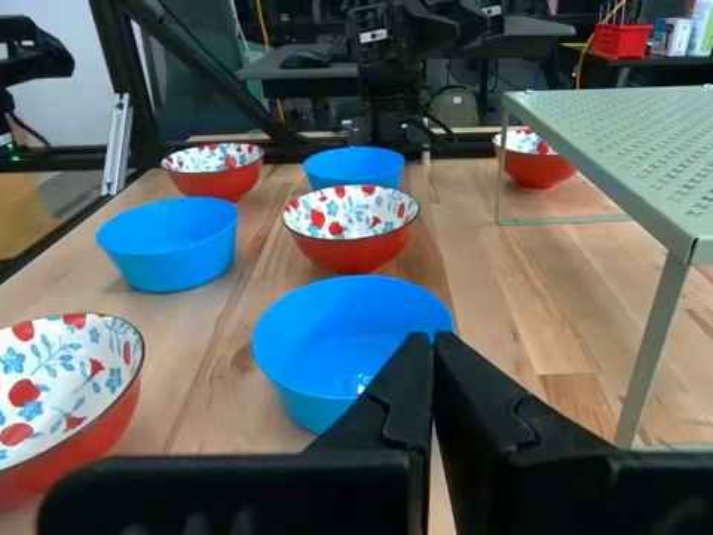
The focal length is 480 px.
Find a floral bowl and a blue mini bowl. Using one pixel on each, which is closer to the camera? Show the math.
Floral bowl: at (217, 179), depth ≈ 54.4 cm
Blue mini bowl: at (348, 165), depth ≈ 61.7 cm
Depths: 54.4 < 61.7
Answer: floral bowl
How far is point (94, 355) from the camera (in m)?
0.292
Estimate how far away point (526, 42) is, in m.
0.584
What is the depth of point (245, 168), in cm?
55.6
